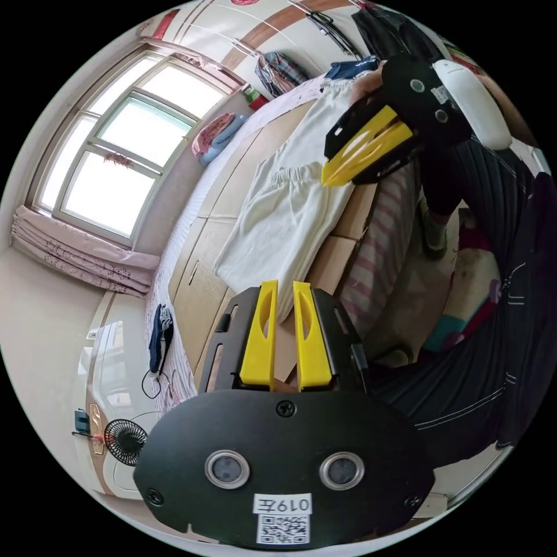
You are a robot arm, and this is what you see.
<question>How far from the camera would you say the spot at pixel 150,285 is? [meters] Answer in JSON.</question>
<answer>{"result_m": 1.990}</answer>
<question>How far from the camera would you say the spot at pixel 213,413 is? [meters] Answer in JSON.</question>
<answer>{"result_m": 0.044}</answer>
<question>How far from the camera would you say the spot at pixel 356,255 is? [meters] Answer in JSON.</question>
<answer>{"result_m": 0.284}</answer>
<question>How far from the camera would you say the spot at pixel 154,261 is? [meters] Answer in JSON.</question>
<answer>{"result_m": 1.943}</answer>
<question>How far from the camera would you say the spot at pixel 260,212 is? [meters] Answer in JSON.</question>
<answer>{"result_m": 0.435}</answer>
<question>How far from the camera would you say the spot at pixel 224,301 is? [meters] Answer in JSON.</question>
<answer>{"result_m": 0.475}</answer>
